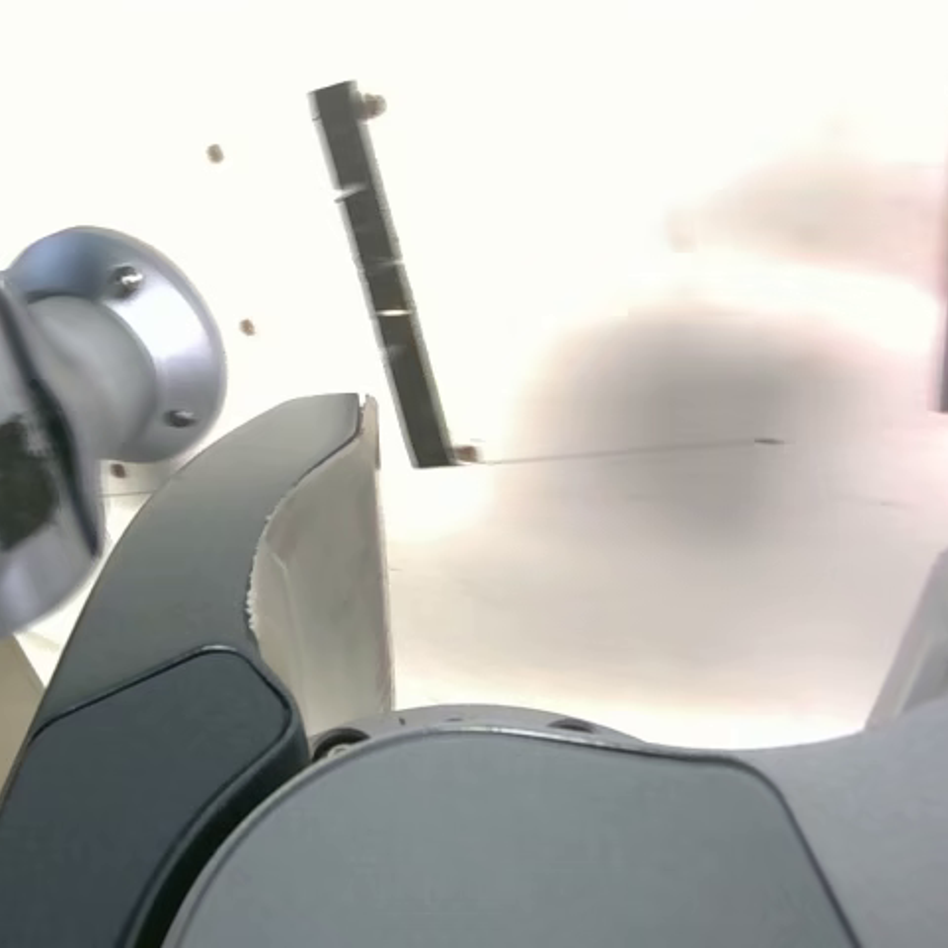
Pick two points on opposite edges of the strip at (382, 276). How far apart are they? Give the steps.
Actual size ~ 14.9 cm
Endpoints: (332, 87), (433, 467)
Size in pixels = sqrt((433 - 332)**2 + (467 - 87)**2) = 393 px
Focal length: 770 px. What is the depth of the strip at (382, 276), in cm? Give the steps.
Depth = focal length * actual size / size in pixels = 770 * 14.9 / 393 = 29.2 cm
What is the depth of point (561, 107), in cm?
24.4
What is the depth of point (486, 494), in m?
0.326
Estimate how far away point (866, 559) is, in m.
0.293
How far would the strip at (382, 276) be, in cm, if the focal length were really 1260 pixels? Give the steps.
Depth = focal length * actual size / size in pixels = 1260 * 14.9 / 393 = 47.8 cm
